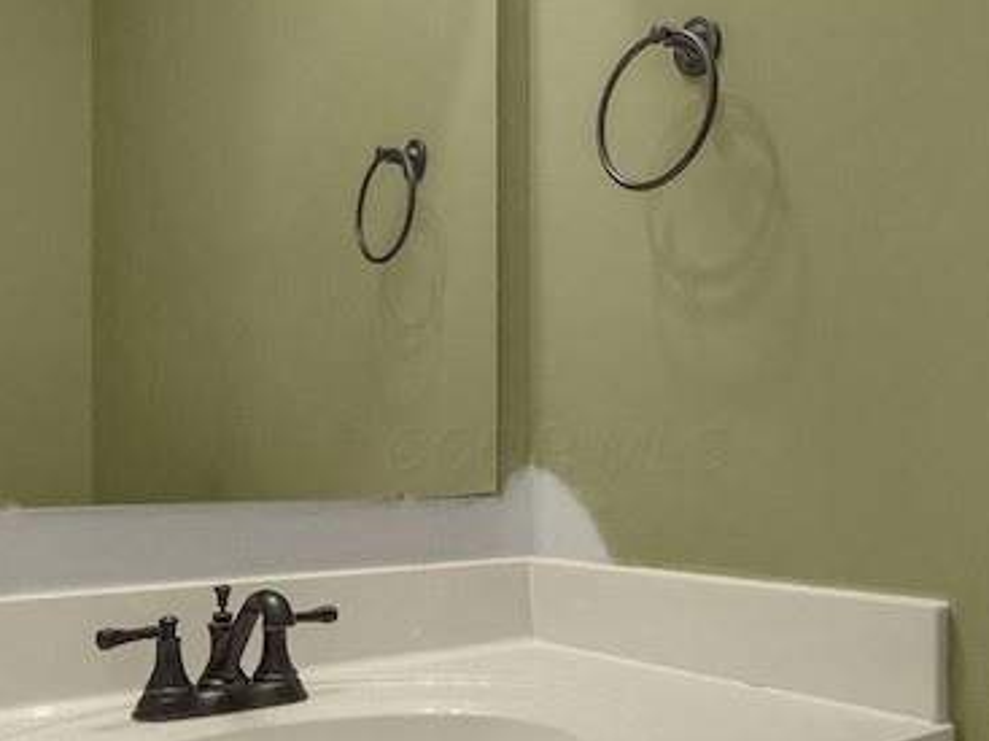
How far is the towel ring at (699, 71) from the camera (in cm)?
128.0
